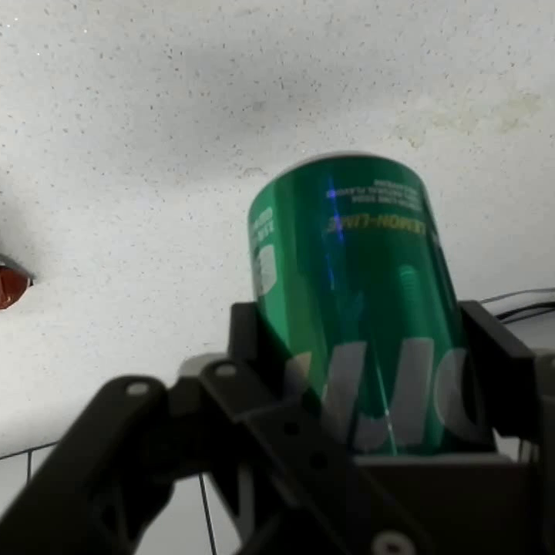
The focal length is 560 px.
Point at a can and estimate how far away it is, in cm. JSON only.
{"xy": [355, 262], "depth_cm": 13.8}
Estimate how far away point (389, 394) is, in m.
0.12
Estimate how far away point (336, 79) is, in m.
0.43
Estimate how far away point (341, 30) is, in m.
0.40
